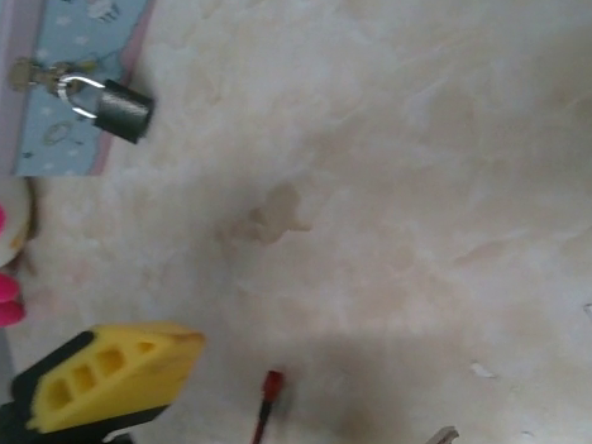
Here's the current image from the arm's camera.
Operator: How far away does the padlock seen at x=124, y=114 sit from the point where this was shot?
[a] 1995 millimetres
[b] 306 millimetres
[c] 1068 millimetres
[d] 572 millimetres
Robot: b
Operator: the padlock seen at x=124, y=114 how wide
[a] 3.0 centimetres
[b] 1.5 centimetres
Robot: a
